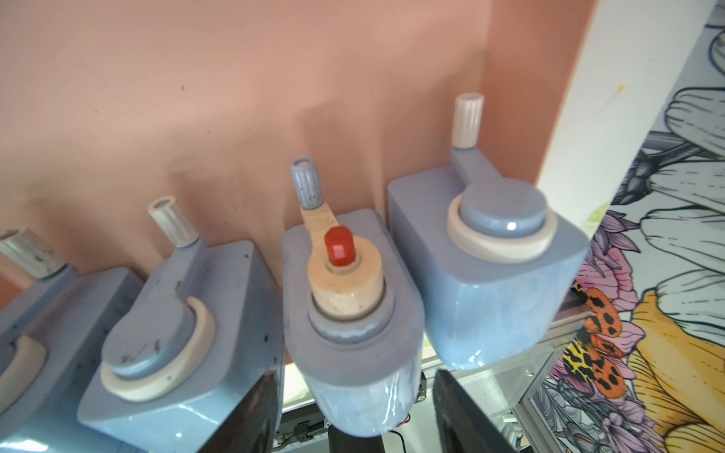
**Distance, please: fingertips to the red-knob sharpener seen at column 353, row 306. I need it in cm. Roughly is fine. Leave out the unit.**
3

